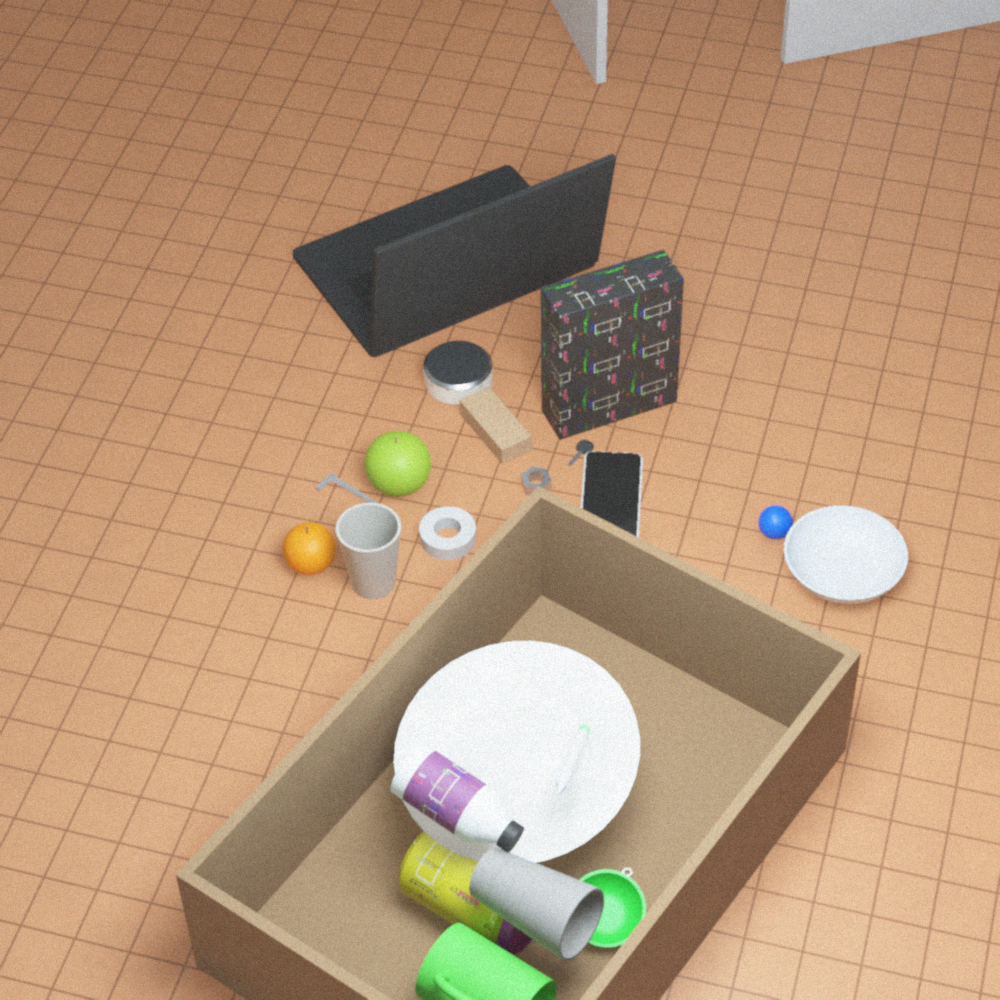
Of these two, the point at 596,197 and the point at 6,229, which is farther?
the point at 6,229

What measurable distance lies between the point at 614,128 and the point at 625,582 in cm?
89.5

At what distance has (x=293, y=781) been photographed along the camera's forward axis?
90.34 inches

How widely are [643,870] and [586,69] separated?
132.1 cm

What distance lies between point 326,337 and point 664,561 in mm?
671

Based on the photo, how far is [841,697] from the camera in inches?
93.25

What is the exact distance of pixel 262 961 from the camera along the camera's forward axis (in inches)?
86.74

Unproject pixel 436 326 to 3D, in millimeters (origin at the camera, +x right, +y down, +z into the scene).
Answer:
(-80, -217, 2904)

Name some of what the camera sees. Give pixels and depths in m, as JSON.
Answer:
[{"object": "plate", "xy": [528, 741], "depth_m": 2.375}, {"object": "can", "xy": [457, 371], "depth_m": 2.822}]

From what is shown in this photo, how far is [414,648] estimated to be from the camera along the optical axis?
2399 millimetres

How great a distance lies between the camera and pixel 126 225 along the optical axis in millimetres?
3061

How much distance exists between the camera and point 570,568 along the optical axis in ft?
8.390

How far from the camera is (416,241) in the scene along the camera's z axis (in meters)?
2.732

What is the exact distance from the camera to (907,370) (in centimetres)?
285.8

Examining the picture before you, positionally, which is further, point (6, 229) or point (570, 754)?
point (6, 229)

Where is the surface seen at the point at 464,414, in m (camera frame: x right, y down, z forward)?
(-0.043, -0.103, 2.807)

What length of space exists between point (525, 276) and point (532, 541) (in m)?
0.504
